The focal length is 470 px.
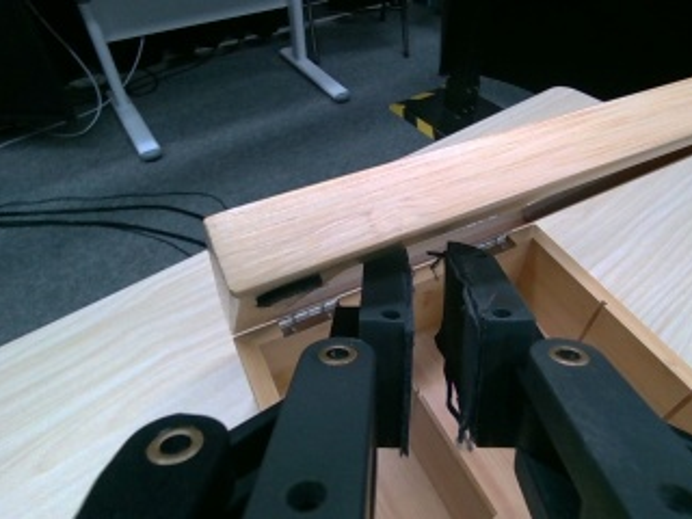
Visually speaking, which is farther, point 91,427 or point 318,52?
point 318,52

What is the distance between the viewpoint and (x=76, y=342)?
1.224 feet

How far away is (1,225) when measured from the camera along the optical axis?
1415 mm

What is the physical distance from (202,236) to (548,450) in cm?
138.1

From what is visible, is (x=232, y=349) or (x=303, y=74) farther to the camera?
(x=303, y=74)

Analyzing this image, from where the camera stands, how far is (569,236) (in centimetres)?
43.8

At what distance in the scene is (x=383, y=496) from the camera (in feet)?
0.923

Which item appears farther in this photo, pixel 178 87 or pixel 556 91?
pixel 178 87

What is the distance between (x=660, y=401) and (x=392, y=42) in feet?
7.821

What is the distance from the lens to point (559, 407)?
58 millimetres

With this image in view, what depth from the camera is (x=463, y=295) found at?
3.37 inches

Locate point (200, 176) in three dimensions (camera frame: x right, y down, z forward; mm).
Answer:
(-471, -272, 1574)

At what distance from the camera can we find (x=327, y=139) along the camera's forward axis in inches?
67.77

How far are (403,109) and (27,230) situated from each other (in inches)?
51.38

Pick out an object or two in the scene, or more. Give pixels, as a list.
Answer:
- hinge (299,316)

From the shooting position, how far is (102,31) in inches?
65.98

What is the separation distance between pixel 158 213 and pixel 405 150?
83.9 cm

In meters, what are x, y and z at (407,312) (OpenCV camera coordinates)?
(0.011, 0.009, 0.080)
